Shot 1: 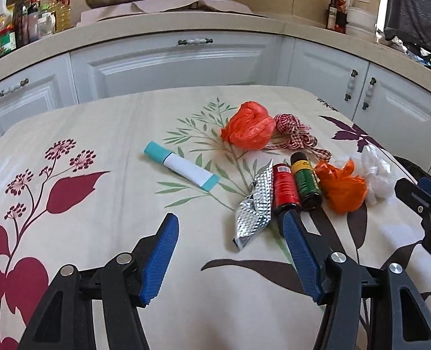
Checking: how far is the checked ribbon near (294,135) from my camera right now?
25.3 cm
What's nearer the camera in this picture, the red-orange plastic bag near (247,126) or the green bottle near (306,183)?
The green bottle
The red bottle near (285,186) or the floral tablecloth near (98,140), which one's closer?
The red bottle
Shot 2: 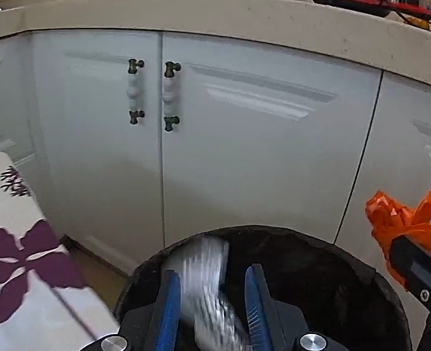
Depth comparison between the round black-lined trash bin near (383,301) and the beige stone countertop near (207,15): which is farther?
The beige stone countertop
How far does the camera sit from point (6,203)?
27.7 cm
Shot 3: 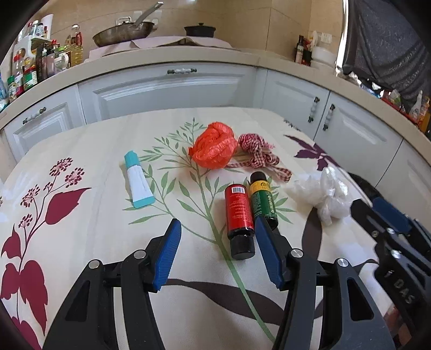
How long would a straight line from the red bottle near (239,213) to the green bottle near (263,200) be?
2.7 cm
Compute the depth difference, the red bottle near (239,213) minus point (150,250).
6.1 cm
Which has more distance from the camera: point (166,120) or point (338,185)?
Point (166,120)
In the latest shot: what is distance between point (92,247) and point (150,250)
9.1 cm
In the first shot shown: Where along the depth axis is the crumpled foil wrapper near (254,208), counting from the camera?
16.8 cm
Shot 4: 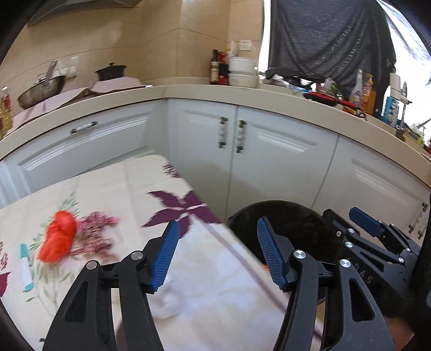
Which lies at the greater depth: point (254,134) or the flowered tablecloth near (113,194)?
Point (254,134)
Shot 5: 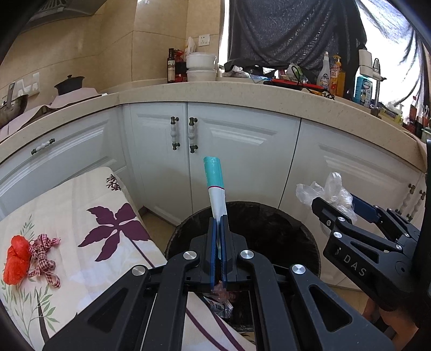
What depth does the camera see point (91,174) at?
31.3 cm
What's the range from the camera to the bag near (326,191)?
14.9 cm
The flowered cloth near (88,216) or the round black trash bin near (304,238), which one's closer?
The flowered cloth
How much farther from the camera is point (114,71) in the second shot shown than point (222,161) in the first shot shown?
35.1 cm
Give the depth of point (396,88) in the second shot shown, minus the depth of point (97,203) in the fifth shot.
13.4 cm
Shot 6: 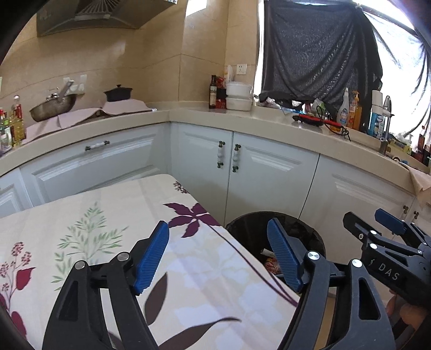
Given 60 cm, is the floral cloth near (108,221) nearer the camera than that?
Yes
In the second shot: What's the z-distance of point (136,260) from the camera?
81.9 cm
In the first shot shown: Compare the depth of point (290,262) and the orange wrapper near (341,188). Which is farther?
The orange wrapper near (341,188)
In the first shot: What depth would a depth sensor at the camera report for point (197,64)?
63.6 cm
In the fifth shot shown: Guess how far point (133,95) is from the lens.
53.7 cm
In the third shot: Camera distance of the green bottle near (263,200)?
15.1 cm
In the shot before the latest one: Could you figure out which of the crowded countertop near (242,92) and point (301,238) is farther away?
The crowded countertop near (242,92)
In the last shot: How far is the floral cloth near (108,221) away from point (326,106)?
115.9 cm
